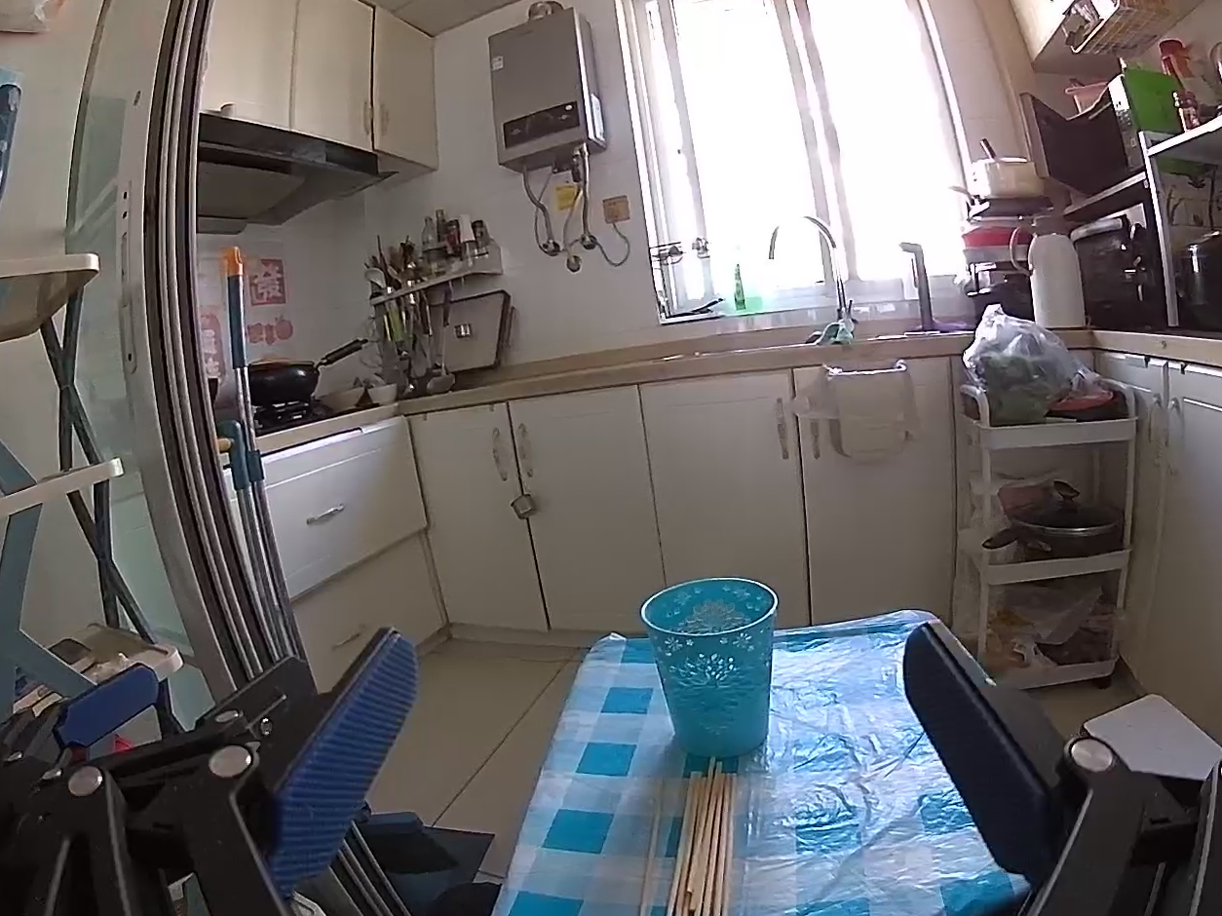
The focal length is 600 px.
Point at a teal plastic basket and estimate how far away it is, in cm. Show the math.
Pixel: (722, 668)
Edge pixels: (658, 667), (771, 667)
Size in the image = 771 − 658 = 113 px
Physical size ≈ 11.0 cm
Distance from the camera = focal length × physical size / size in the image = 600 × 11.0 / 113 = 58.4 cm
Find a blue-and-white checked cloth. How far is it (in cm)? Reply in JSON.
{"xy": [874, 902], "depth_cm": 34.1}
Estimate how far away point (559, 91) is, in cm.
169.2
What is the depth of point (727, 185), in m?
1.890
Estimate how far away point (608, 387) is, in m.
1.476
